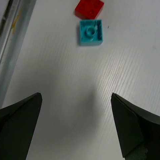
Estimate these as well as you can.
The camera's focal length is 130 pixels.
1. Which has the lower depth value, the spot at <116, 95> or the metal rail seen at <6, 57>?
Looks like the spot at <116, 95>.
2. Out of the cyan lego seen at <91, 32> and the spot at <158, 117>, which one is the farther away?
The cyan lego seen at <91, 32>, by depth.
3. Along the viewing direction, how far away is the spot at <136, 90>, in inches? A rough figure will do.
Its depth is about 8 inches.
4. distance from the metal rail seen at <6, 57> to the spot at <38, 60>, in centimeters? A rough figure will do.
Best guess: 5 centimeters.
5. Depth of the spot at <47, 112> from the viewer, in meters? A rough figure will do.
I'd say 0.21 meters.
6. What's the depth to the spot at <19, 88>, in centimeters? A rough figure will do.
It's roughly 21 centimeters from the lens.
